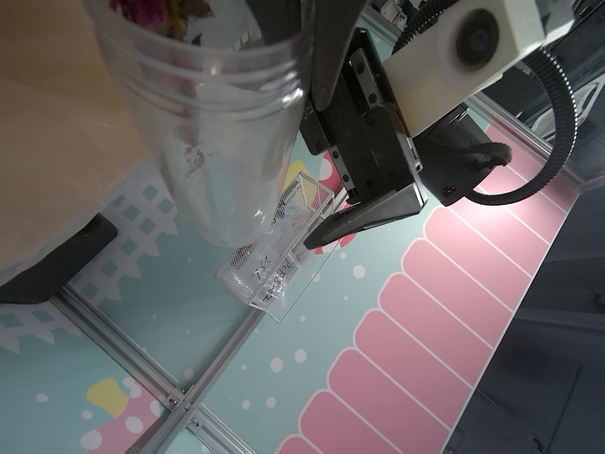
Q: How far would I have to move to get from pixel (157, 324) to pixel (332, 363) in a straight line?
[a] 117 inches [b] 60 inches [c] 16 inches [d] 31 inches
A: c
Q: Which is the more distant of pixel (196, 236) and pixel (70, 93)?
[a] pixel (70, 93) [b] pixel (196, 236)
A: b
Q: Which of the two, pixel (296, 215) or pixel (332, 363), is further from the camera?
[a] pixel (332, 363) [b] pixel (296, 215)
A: a
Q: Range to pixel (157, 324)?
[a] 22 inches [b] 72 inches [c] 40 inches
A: a
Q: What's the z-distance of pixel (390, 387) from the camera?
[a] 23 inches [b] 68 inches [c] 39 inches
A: a
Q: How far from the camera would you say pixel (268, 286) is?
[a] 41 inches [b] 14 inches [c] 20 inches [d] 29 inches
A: c
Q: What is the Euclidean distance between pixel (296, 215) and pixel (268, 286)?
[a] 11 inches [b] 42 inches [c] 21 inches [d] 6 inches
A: d
